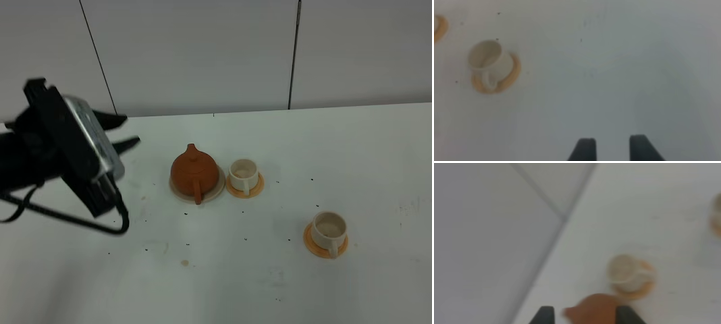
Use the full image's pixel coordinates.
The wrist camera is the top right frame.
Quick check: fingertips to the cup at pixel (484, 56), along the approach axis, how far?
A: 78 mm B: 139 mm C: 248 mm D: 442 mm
C
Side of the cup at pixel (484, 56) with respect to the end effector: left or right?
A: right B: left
B
